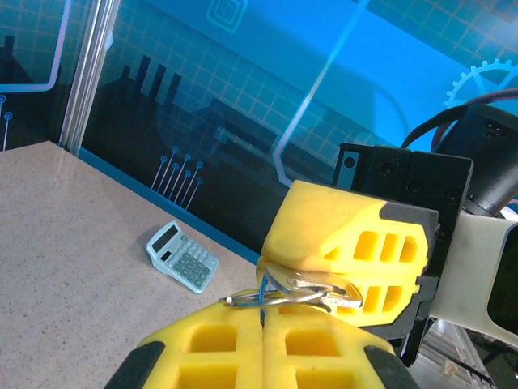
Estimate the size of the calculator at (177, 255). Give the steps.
Actual size ≈ 14.5 cm
Endpoints: (154, 235), (208, 282)
Apparent size = sqrt((208 - 154)^2 + (282 - 235)^2) = 72 px
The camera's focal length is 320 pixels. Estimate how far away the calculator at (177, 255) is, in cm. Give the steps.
Distance from the camera = focal length * actual size / apparent size = 320 * 14.5 / 72 = 64.4 cm
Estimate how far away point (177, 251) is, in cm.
65.2
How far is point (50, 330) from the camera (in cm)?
43.5
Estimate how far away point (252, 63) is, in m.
0.683
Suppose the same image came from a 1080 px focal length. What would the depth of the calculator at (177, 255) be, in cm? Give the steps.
Distance from the camera = focal length * actual size / apparent size = 1080 * 14.5 / 72 = 217.5 cm
